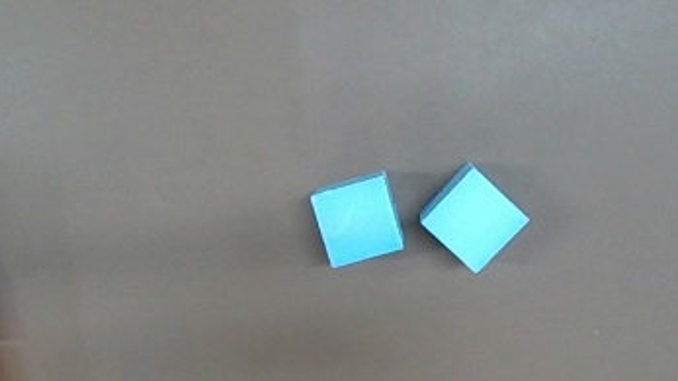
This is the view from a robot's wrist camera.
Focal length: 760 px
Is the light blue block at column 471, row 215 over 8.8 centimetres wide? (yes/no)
No

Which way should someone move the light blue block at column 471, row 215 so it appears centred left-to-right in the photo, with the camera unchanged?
Left

